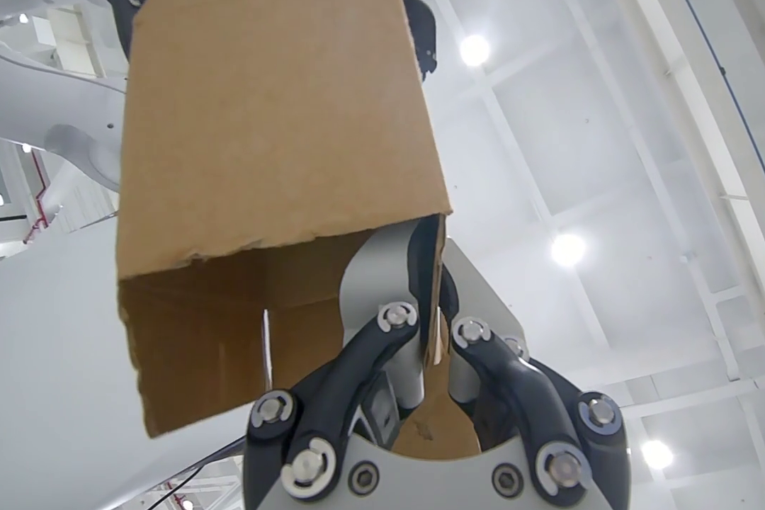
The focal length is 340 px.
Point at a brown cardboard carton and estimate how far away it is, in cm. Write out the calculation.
Pixel: (277, 124)
Edges: (121, 183), (427, 114)
Apparent size = √((427 − 121)² + (183 − 114)²) = 314 px
True size ≈ 8.7 cm
Distance = focal length × true size / apparent size = 340 × 8.7 / 314 = 9.4 cm
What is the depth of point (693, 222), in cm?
423.5
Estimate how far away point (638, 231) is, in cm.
445.3
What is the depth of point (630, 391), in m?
4.781
